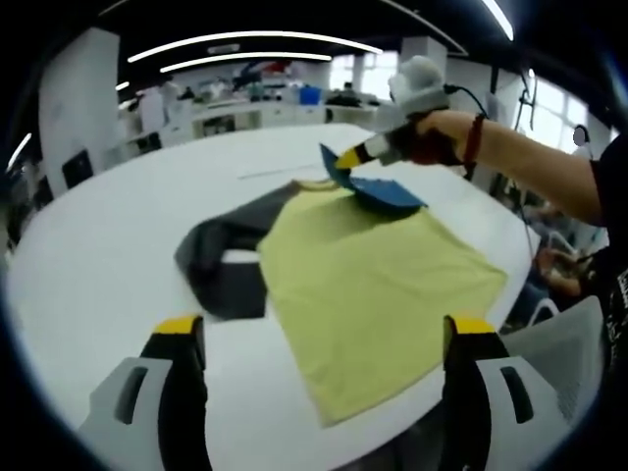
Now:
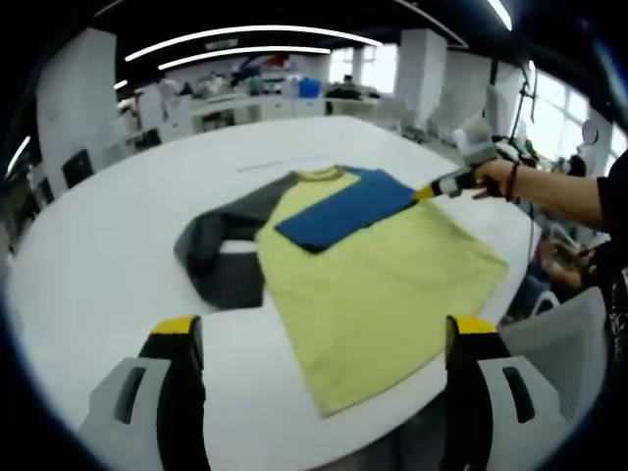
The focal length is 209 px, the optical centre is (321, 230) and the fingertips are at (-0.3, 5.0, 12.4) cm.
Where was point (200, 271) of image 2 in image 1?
[202, 281]
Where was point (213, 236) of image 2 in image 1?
[215, 245]
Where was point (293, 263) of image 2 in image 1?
[295, 273]
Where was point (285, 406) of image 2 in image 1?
[288, 414]
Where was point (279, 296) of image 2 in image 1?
[281, 306]
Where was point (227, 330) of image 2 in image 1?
[230, 339]
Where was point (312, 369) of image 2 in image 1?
[314, 377]
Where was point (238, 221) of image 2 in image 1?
[240, 230]
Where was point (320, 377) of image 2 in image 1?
[322, 385]
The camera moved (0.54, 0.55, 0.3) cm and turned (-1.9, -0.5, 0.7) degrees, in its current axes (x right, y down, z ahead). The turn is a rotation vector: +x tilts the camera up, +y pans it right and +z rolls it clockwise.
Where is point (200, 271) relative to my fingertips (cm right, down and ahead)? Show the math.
Same point in image 1: (202, 281)
Lens distortion: too large to triangulate
Depth ≈ 23.2 cm
Right of the camera ≈ -15.5 cm
Down from the camera ≈ 5.3 cm
From the fingertips = (right, down, depth) - fingertips = (-15.5, 5.3, 23.2) - (-0.3, 5.0, 12.4) = (-15.2, 0.3, 10.8) cm
If I closed now, would that point be between the fingertips? no
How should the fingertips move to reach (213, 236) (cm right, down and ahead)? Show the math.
Same point in image 1: (215, 245)
Lens distortion: small
Without the rotation = (215, 245) rotated by (1.9, 0.5, -0.7) degrees = (218, 239)
Disparity in x = 218 - 213 = 5 px, too small to triangulate
Depth ≈ 28.4 cm
Right of the camera ≈ -16.2 cm
Down from the camera ≈ 1.0 cm
From the fingertips = (right, down, depth) - fingertips = (-16.2, 1.0, 28.4) - (-0.3, 5.0, 12.4) = (-15.9, -4.0, 16.0) cm
If I closed now, would that point be between the fingertips? no
